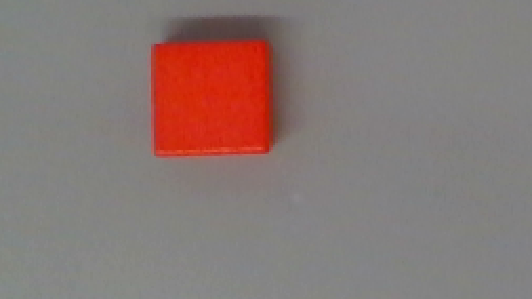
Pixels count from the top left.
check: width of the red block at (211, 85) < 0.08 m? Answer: Yes
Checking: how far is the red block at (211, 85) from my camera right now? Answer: It's about 0.499 m away.
